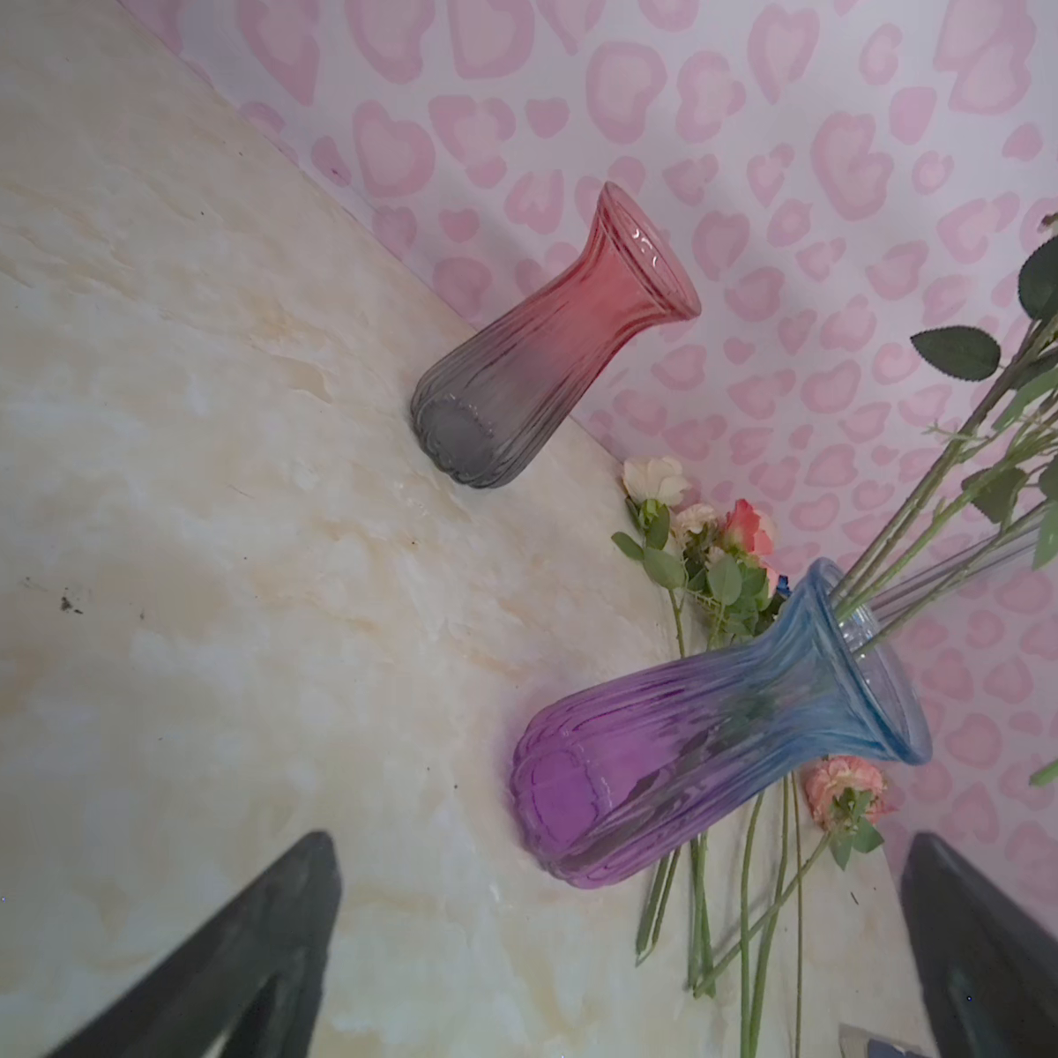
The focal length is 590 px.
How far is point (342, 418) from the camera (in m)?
0.407
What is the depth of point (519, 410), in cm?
43.3
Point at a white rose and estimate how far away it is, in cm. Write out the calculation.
Pixel: (657, 479)
Endpoints: (624, 486), (687, 479)
Span in the image = √((687 - 624)² + (486 - 479)²) = 63 px
Actual span ≈ 7.3 cm
Depth = focal length · actual span / span in the image = 590 · 7.3 / 63 = 68.4 cm
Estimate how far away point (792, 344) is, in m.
0.691
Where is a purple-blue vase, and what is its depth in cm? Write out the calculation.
Pixel: (645, 755)
Endpoints: (514, 800), (892, 653)
Span in the image = √((892 - 514)² + (800 - 653)²) = 406 px
Actual span ≈ 22.8 cm
Depth = focal length · actual span / span in the image = 590 · 22.8 / 406 = 33.1 cm
